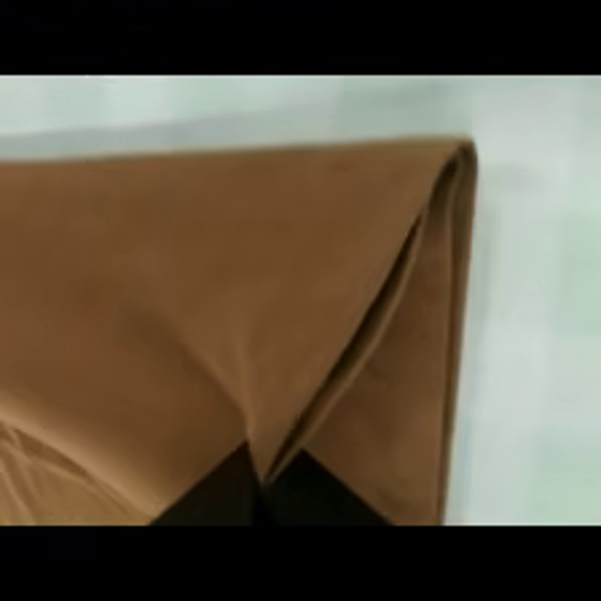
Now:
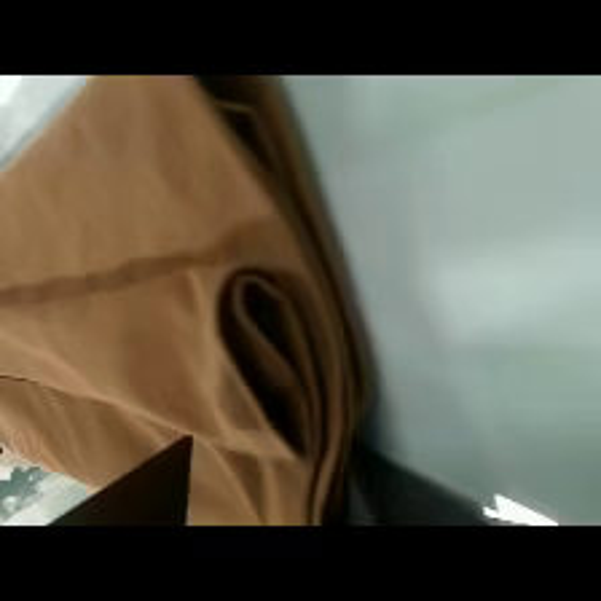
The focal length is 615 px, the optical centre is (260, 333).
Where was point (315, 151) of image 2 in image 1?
[471, 296]
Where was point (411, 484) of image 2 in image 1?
on the gripper
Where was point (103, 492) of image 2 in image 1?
on the gripper
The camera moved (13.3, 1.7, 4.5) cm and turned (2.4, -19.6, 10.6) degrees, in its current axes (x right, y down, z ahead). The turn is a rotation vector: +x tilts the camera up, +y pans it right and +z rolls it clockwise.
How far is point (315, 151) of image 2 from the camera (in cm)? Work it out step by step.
Same point in image 1: (471, 296)
Lens distortion: small
Corrected for the turn = (471, 296) rotated by (-2.4, 19.6, -10.6) degrees = (736, 249)
Parallax in x = 736 - 315 = 421 px
Pixels from centre = 736 - 260 = 476 px
Depth = (focal length * move right - pixels from centre * move ahead) / parallax = (615 * 13.3 - 476 * 4.5) / 421 = (8179.5 - 2142) / 421 = 6037.5 / 421 = 14.3 cm
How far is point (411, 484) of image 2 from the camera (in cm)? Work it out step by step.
Same point in image 1: it moves with the camera, so can't triangulate
Estimated depth ≈ 15.5 cm
